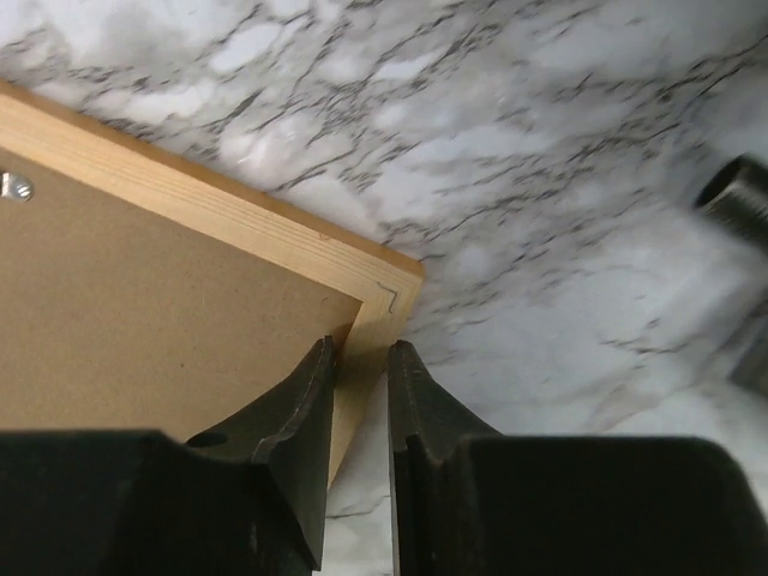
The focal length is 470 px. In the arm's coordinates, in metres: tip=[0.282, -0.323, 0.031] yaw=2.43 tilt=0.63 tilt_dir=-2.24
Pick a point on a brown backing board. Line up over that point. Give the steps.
Brown backing board: at (139, 246)
Going straight down, the gripper lands at: (367, 350)
Error right in the image ≈ -0.073 m
Error up in the image ≈ 0.033 m
Image right, in the arm's axes = (cos(yaw), sin(yaw)) = (cos(2.43), sin(2.43)) = (-0.757, 0.653)
Image up, in the arm's axes = (-sin(yaw), cos(yaw)) = (-0.653, -0.757)
Move = error right × image right + error up × image up = -0.073 × (-0.757, 0.653) + 0.033 × (-0.653, -0.757) = (0.034, -0.073) m
Target = tip + move = (0.282, -0.323) + (0.034, -0.073) = (0.316, -0.396) m
Distance to move = √(0.034² + (-0.073)²) = 0.081 m
Already lined up (within 0.02 m)? 0.081 ≥ 0.02, so no
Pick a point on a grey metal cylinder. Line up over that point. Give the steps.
Grey metal cylinder: at (735, 198)
Going straight down, the gripper lands at: (367, 350)
Error right in the image ≈ 0.102 m
Error up in the image ≈ 0.048 m
Image right, in the arm's axes = (cos(yaw), sin(yaw)) = (cos(2.43), sin(2.43)) = (-0.757, 0.653)
Image up, in the arm's axes = (-sin(yaw), cos(yaw)) = (-0.653, -0.757)
Move = error right × image right + error up × image up = 0.102 × (-0.757, 0.653) + 0.048 × (-0.653, -0.757) = (-0.109, 0.030) m
Target = tip + move = (0.282, -0.323) + (-0.109, 0.030) = (0.173, -0.293) m
Distance to move = √((-0.109)² + 0.030²) = 0.113 m
Already lined up (within 0.02 m)? 0.113 ≥ 0.02, so no
